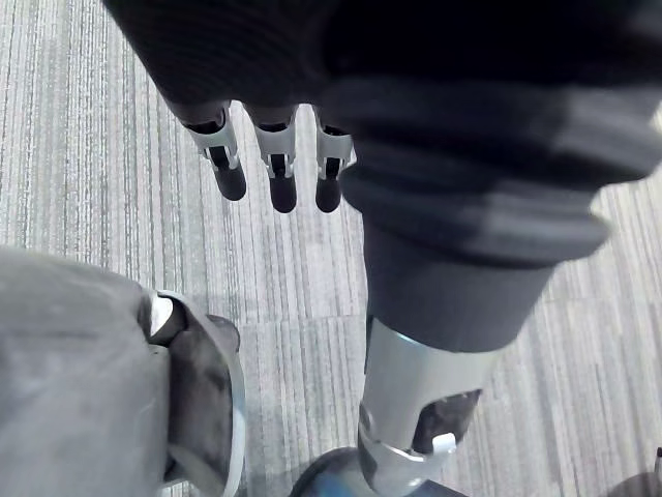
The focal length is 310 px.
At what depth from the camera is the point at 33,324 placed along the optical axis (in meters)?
0.10

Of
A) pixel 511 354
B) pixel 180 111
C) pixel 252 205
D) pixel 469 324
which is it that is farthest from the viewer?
pixel 511 354

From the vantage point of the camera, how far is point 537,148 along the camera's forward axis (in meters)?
0.05

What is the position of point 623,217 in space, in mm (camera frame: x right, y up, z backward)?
(708, 99, -781)

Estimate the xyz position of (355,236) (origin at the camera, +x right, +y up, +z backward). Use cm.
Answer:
(2.7, 3.4, -50.5)

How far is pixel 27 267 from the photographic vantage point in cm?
10.8

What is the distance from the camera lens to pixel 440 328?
0.229 feet

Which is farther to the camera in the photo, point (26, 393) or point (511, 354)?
point (511, 354)

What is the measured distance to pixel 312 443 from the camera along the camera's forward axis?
443mm

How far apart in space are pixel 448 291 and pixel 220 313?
1.318 ft

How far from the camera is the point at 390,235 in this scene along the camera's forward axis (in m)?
0.07

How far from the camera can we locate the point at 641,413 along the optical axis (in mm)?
735

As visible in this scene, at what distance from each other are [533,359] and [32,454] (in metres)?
0.70

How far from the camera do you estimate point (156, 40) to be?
6.2 cm

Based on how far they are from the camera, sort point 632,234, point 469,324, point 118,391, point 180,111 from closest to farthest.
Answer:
1. point 469,324
2. point 180,111
3. point 118,391
4. point 632,234

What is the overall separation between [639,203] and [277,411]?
3.348 ft

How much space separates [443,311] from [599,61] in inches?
1.90

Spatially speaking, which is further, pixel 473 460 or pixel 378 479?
pixel 473 460

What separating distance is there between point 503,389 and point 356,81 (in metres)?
0.64

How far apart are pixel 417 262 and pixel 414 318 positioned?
14mm

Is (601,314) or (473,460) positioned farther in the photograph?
(601,314)

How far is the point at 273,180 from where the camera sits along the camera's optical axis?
0.536ft

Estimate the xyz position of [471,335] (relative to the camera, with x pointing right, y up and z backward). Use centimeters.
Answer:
(2.9, -1.7, -7.0)
